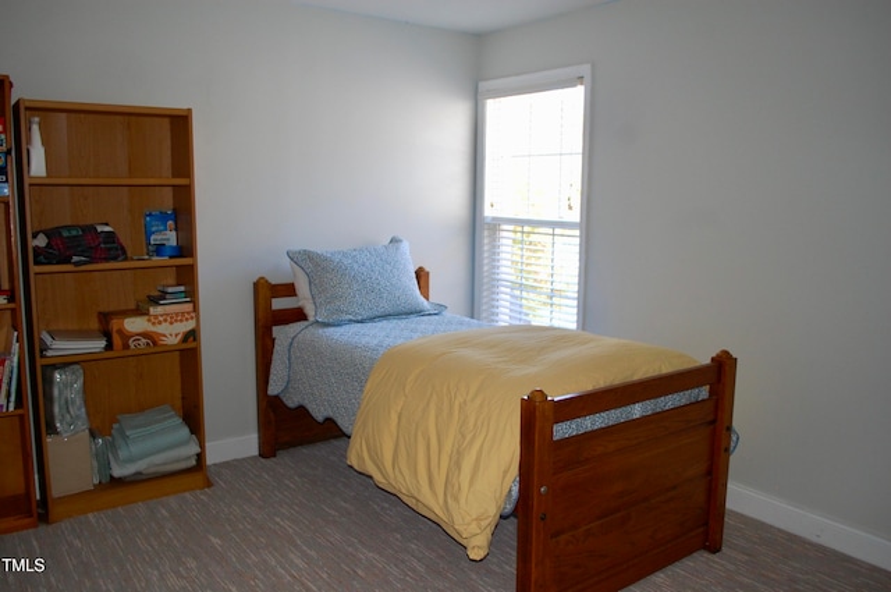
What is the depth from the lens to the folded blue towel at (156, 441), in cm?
336.5
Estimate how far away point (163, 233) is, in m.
3.44
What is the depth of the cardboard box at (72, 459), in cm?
315.9
